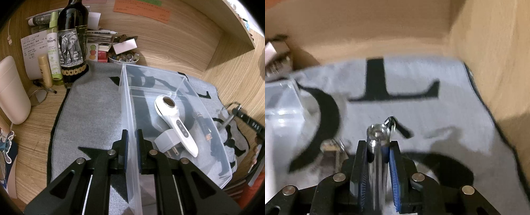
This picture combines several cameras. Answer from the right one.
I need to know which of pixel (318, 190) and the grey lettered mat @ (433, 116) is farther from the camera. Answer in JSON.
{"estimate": "grey lettered mat @ (433, 116)"}

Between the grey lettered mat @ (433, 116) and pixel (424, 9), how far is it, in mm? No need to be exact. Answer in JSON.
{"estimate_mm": 268}

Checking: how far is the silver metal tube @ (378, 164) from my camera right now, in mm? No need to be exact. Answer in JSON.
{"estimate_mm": 111}

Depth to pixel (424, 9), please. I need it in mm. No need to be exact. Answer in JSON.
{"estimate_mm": 344}

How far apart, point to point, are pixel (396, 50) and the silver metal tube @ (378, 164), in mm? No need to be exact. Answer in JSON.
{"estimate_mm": 362}

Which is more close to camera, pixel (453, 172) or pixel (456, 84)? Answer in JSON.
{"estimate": "pixel (453, 172)"}

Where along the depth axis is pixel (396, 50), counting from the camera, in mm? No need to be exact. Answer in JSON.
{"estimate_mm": 417}

